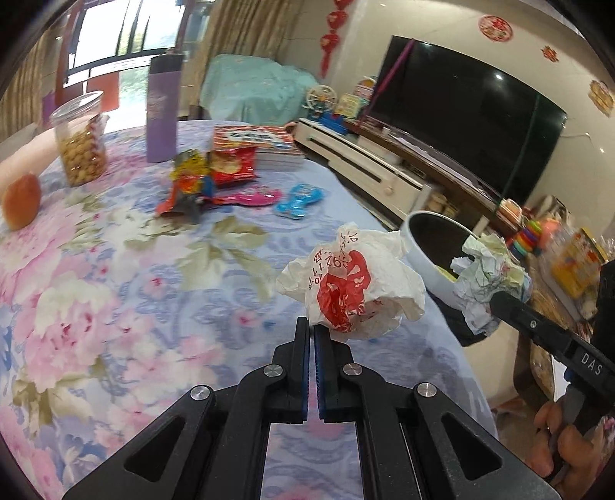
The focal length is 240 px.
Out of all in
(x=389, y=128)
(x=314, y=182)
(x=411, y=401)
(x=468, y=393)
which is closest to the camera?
(x=411, y=401)

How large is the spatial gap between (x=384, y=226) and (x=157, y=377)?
1.38 meters

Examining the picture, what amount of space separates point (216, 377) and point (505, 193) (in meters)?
1.51

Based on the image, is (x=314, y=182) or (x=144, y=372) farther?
(x=314, y=182)

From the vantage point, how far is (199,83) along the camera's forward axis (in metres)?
1.76

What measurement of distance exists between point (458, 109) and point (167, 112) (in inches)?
58.64

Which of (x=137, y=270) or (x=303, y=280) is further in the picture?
(x=137, y=270)

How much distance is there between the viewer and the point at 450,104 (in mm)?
1037

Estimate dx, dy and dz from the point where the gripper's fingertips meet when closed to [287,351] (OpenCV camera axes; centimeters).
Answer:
(-0.9, 0.2, -3.5)

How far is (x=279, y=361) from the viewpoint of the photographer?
0.09m

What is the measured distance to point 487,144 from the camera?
0.97m

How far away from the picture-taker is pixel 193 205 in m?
0.27

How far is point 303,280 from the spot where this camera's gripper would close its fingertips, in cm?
2.6

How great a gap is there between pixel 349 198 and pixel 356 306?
1.091 feet

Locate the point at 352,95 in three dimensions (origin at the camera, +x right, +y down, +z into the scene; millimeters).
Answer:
(329, -1306, 1536)

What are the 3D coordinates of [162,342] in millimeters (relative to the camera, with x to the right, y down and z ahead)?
(-122, 66, 165)

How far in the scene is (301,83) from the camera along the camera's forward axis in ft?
5.29

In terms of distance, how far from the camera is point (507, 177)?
0.95 metres

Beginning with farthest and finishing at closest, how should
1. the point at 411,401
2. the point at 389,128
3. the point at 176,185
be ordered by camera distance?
the point at 389,128
the point at 176,185
the point at 411,401

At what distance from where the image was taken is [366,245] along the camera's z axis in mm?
118

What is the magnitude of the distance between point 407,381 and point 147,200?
0.40 m

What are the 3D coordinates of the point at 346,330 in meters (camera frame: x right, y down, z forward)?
(0.018, 0.033, 0.112)

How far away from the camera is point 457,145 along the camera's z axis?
113.3cm

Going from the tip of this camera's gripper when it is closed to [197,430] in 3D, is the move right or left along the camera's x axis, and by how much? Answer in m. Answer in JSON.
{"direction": "left", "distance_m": 0.031}

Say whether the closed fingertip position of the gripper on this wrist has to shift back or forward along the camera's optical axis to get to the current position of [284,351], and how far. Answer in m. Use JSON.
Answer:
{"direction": "back", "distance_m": 0.035}

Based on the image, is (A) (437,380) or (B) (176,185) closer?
(A) (437,380)

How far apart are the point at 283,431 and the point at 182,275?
0.17m
